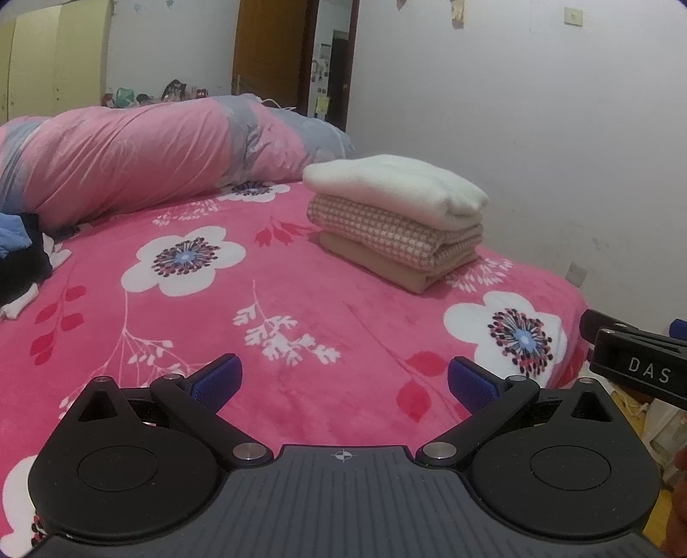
1. What's the spatial distance between the spot at pixel (360,458) and the spot at pixel (156,203)? Measure in cm.
84.1
2. From the camera, how far is the spot at pixel (228,212)? Measure in cm.
72.8
3. Does the spot at pixel (156,203) appear closer to the camera than the spot at pixel (191,276) in this picture?
No
4. Determine the additional camera distance of the spot at pixel (560,195) over the spot at pixel (360,458). Measure in cm.
97.0
5. I want to know how far the spot at pixel (86,306) is from the spot at pixel (191,276). Measure in cm.
19.5
